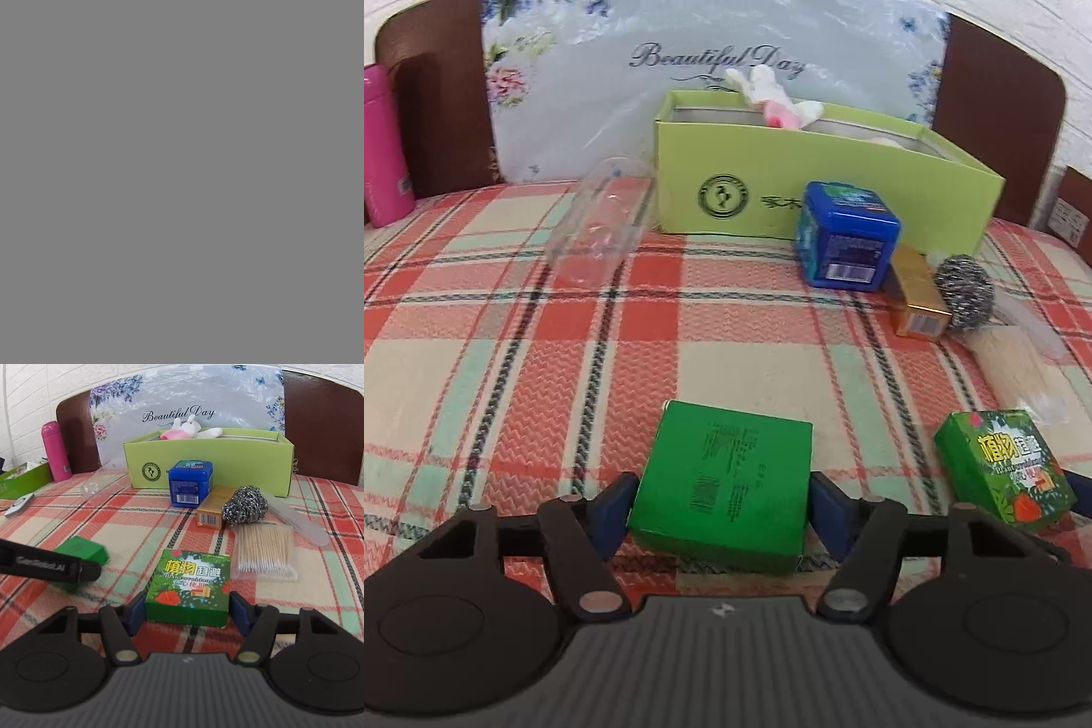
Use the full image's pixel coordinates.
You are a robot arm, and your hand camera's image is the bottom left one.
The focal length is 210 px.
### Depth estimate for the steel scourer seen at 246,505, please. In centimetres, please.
22.2 cm

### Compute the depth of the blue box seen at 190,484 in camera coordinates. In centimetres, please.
26.8 cm

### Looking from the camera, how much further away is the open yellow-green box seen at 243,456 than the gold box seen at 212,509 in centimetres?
3.9 cm

